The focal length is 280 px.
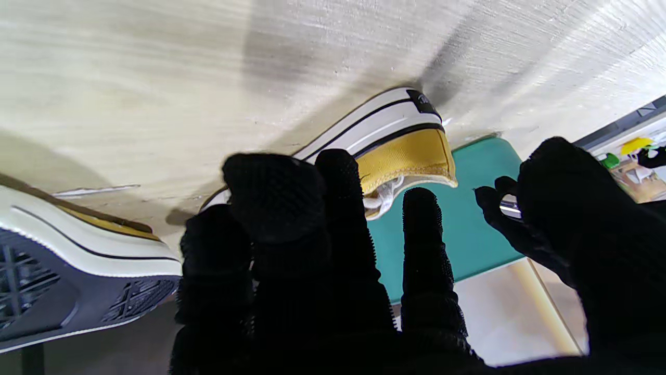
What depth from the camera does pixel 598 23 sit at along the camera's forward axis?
20.4cm

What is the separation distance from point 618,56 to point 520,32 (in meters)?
0.200

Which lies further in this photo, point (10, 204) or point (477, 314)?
point (477, 314)

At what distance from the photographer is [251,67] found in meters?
0.128

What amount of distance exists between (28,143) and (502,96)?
32.8 centimetres

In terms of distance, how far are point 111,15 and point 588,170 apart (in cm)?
13.8

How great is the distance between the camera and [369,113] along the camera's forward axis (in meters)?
0.195

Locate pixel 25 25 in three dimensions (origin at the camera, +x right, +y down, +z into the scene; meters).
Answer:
(-0.092, -0.047, 0.081)

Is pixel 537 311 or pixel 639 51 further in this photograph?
pixel 537 311

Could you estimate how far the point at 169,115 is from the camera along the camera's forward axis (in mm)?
136

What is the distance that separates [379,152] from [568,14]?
151 mm

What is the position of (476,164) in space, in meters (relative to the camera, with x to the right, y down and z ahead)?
(0.168, -0.025, 0.350)

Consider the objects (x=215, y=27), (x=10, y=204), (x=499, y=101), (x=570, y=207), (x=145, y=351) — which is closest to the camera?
(x=570, y=207)

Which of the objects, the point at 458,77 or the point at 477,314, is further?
the point at 477,314

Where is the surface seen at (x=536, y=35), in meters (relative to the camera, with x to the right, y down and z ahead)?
(0.132, -0.100, 0.189)

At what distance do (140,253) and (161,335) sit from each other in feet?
1.096

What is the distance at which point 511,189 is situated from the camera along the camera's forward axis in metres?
0.231

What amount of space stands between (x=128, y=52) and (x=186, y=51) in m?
0.019

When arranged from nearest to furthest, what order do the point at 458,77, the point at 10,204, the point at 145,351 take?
the point at 10,204 → the point at 458,77 → the point at 145,351

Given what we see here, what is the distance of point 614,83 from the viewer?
1.180ft

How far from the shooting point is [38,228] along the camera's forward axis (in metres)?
0.140

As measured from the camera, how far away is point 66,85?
103 mm

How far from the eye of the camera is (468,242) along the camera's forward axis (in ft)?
1.099
